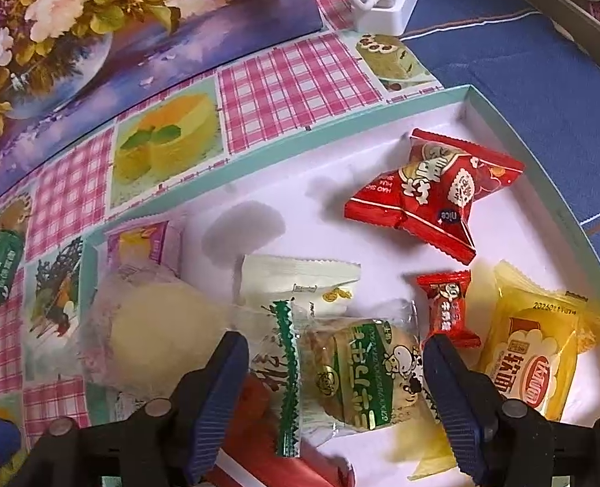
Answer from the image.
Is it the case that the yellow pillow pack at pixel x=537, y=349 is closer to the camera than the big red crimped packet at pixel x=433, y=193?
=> Yep.
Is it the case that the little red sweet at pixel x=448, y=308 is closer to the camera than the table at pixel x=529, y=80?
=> Yep.
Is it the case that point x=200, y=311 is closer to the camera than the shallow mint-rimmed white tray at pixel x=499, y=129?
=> Yep.
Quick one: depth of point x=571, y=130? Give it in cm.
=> 20.0 cm.
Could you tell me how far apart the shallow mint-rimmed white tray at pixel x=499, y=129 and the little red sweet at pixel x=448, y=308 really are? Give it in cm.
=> 12.0 cm.
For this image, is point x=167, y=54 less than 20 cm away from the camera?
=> Nope.
